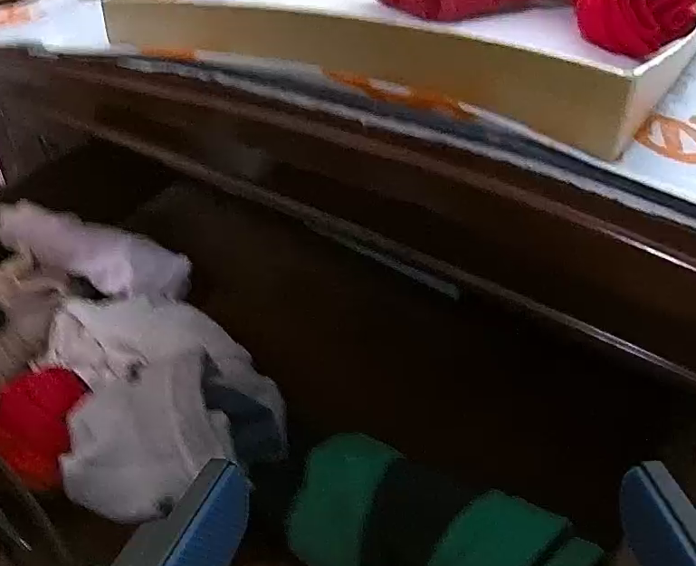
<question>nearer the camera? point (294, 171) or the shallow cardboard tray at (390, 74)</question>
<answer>The shallow cardboard tray at (390, 74)</answer>
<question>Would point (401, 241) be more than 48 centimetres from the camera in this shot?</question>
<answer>No</answer>
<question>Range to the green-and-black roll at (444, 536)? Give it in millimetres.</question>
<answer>180 millimetres</answer>
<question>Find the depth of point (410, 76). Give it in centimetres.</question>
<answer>18.2 centimetres</answer>
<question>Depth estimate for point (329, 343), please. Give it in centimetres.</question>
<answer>33.0 centimetres</answer>
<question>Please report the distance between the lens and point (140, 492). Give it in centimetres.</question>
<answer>20.9 centimetres</answer>
